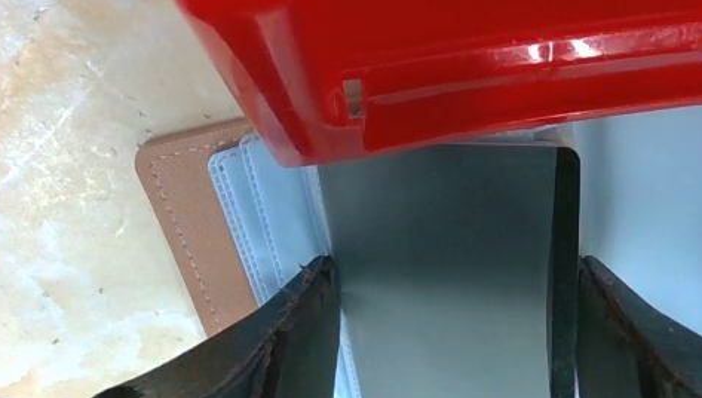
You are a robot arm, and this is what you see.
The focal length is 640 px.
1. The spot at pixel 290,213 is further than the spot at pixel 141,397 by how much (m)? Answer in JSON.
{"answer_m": 0.073}
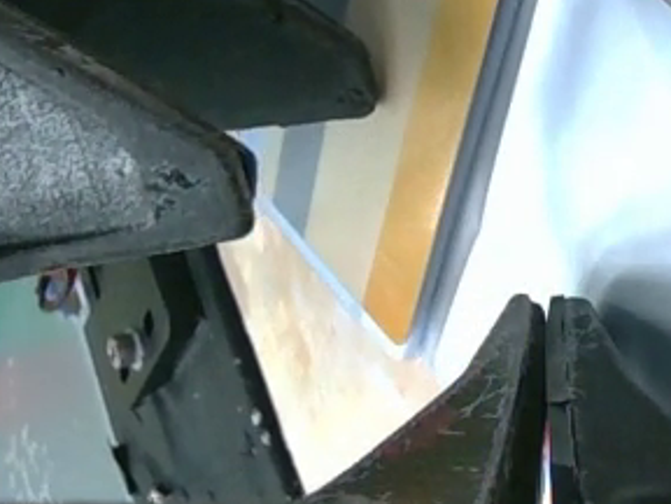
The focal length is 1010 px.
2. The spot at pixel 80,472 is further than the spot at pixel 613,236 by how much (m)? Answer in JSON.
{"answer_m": 0.308}
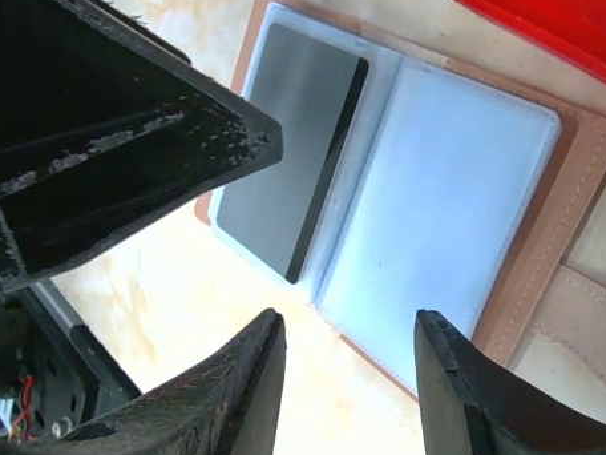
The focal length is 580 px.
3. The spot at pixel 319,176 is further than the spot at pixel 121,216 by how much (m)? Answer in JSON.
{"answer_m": 0.059}
